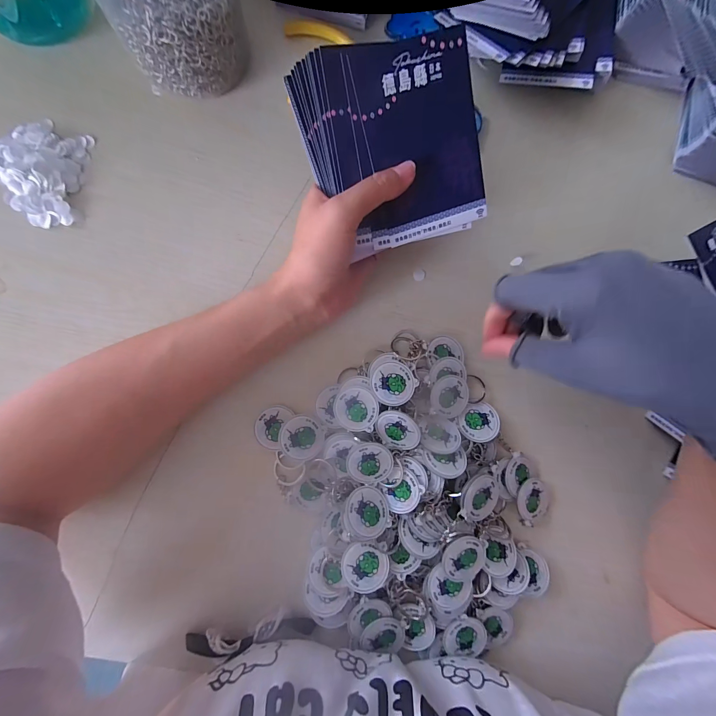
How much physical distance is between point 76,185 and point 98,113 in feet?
0.195

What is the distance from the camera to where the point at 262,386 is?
245mm

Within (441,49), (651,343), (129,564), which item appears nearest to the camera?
(651,343)

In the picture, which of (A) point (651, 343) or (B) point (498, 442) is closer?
(A) point (651, 343)

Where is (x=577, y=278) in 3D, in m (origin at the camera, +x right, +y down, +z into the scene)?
(0.111, -0.040, 0.166)

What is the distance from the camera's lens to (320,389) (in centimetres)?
25.4

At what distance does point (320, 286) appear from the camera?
0.209 meters

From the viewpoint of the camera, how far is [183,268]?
0.817 ft

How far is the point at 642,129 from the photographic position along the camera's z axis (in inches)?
12.25

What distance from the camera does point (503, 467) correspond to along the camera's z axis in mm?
260

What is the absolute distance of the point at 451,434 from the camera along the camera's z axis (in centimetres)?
24.8

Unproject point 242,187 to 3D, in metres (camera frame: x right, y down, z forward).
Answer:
(-0.091, -0.134, 0.258)

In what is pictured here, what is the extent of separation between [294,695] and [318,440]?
0.458 ft

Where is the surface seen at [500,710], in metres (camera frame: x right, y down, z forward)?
(0.083, 0.205, 0.191)

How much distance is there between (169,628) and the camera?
0.235m

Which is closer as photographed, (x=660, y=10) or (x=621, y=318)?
(x=621, y=318)

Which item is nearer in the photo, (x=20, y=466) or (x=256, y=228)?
(x=20, y=466)

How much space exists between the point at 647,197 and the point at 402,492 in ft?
1.193

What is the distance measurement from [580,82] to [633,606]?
43.7 centimetres

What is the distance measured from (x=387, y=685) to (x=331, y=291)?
23.9cm

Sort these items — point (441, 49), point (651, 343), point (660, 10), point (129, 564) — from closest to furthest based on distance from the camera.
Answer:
point (651, 343)
point (441, 49)
point (129, 564)
point (660, 10)

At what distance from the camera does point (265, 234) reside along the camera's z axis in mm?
256

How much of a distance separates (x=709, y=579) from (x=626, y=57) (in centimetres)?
41.4
